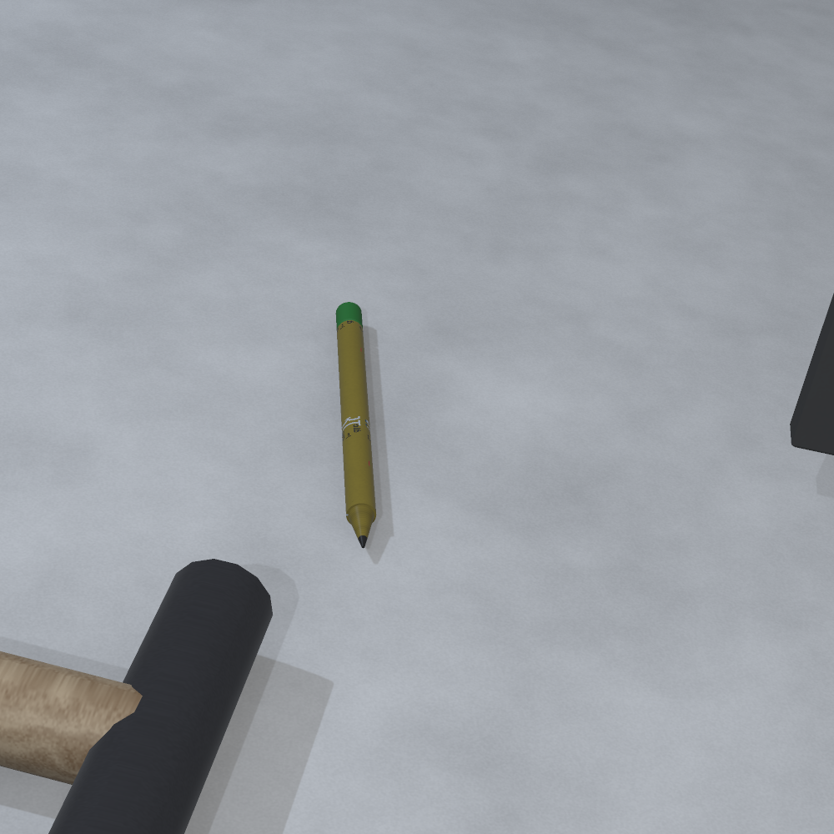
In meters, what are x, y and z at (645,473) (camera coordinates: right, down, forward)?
(0.070, 0.017, 0.578)

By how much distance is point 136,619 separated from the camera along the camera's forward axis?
48.3cm

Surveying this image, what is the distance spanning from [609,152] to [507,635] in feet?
1.041

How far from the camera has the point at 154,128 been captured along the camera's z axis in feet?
2.350

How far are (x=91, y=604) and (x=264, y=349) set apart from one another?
139 mm

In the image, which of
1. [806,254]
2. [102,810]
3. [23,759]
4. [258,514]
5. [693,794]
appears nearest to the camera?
[102,810]

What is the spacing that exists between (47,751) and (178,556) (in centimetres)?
9.8

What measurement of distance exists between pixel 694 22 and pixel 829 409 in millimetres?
559

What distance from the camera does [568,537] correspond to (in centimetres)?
54.3

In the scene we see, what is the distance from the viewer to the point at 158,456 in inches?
21.37

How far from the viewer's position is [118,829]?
38.8 centimetres

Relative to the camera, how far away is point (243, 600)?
45.8cm

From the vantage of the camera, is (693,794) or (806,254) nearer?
(693,794)

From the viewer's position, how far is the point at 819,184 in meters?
0.775

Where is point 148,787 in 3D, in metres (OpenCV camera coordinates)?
(-0.057, 0.079, 0.400)

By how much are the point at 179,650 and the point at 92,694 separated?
2.5 cm

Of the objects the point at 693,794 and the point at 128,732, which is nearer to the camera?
the point at 128,732

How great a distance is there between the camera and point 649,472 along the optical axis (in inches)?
22.77

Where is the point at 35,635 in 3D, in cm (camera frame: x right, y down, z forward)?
(-9.5, 5.4, 47.2)

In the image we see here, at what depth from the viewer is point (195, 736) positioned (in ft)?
1.376

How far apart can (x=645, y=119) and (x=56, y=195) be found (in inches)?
10.55

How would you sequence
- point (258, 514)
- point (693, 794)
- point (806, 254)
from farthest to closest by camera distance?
point (806, 254)
point (258, 514)
point (693, 794)
